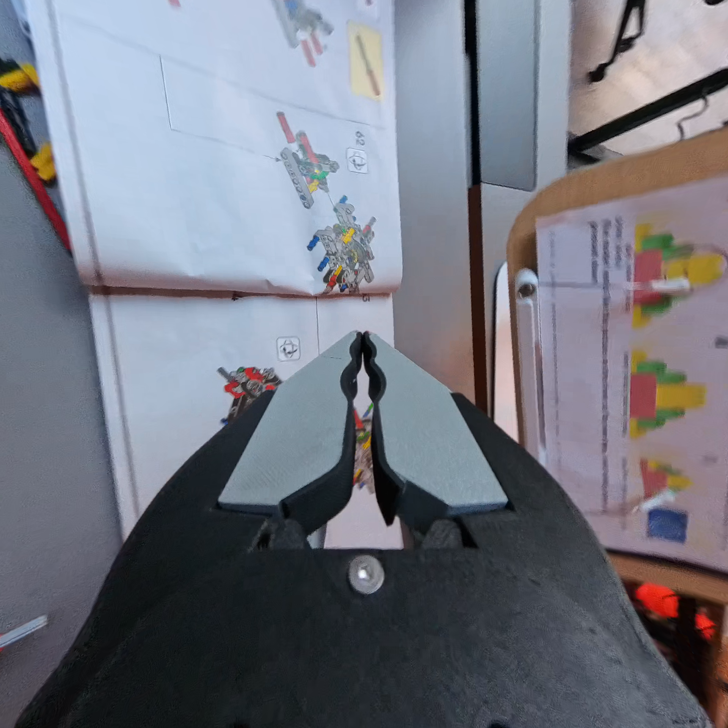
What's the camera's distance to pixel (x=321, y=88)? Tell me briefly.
About 20.3cm.

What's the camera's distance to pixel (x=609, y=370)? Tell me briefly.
About 23.0cm.

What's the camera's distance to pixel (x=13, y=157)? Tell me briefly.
About 14.0cm.

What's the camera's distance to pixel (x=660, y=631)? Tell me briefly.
About 140.3cm.

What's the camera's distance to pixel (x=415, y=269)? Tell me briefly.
About 26.7cm.

